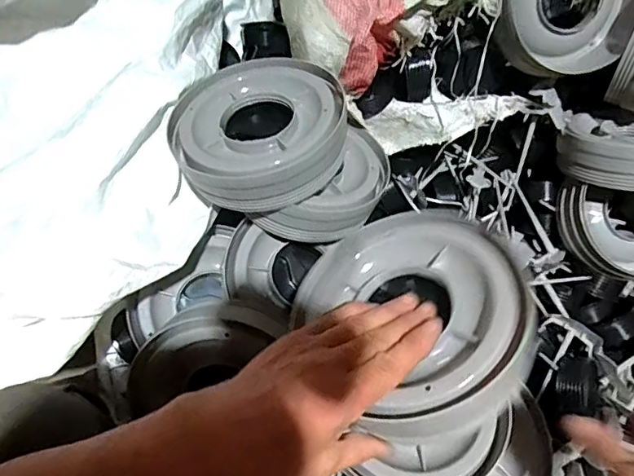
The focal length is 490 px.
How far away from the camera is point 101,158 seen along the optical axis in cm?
45.7

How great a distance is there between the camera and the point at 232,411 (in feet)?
0.92

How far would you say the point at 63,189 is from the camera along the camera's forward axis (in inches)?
17.86

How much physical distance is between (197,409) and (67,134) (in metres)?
0.30

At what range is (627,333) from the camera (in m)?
0.57

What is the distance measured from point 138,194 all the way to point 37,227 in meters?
0.10

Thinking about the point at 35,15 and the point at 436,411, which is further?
the point at 35,15

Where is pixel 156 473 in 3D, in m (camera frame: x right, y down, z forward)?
(-0.092, 0.134, 0.281)

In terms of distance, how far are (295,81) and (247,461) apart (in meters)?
0.32

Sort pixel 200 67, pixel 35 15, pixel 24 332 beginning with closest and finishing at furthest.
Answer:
1. pixel 24 332
2. pixel 200 67
3. pixel 35 15

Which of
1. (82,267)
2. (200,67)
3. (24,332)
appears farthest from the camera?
(200,67)

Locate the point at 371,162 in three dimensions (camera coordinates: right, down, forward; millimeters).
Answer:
(55, -77, 501)

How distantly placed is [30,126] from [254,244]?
13.68 inches

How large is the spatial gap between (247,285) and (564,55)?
433 mm

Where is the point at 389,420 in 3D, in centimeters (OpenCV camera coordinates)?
(4.3, 10.7, 28.8)

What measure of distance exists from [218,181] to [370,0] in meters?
0.24

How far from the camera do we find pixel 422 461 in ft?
1.30

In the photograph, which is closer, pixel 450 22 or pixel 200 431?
pixel 200 431

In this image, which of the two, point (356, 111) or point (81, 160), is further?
point (356, 111)

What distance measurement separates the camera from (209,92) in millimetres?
465

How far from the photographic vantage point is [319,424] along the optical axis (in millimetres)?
270

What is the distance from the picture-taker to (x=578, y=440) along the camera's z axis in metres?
0.34

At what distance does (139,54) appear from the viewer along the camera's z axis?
2.154ft
